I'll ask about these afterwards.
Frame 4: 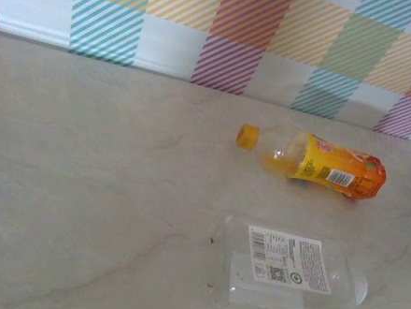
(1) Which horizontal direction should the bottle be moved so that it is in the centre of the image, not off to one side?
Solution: left
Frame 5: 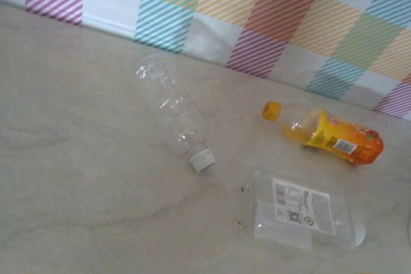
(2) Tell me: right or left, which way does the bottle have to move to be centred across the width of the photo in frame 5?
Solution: left
